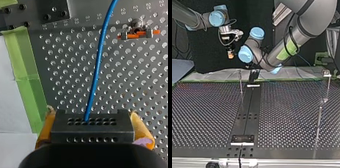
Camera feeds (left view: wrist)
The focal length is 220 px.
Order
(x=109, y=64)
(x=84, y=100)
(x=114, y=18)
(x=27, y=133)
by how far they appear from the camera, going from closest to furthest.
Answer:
(x=114, y=18) → (x=109, y=64) → (x=84, y=100) → (x=27, y=133)

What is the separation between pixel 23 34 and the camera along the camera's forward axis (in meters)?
0.411

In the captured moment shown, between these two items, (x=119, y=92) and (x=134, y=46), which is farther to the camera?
(x=119, y=92)

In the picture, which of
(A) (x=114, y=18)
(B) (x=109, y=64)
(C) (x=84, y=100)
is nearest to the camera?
(A) (x=114, y=18)

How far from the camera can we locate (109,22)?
37.3 centimetres

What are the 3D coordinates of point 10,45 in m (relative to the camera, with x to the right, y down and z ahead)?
(-0.139, -0.072, 0.424)

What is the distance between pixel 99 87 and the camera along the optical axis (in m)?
0.415

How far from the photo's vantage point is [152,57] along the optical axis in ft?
1.244

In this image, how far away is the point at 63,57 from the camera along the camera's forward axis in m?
0.409

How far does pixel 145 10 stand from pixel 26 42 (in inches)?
8.55

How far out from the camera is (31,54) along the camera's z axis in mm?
421

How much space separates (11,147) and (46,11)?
310mm

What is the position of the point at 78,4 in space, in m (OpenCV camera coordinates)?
(-0.009, -0.133, 0.376)

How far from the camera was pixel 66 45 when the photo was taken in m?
0.401

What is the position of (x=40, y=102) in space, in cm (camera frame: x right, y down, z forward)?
(-8.8, 3.7, 44.8)

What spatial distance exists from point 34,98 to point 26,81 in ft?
0.129

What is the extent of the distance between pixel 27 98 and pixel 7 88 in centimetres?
4.6

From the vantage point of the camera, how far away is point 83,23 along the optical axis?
1.256 ft

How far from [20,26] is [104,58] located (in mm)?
162

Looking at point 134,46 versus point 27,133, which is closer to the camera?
point 134,46

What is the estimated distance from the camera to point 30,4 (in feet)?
1.284

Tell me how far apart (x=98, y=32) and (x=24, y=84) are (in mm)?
179

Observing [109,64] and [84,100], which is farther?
[84,100]
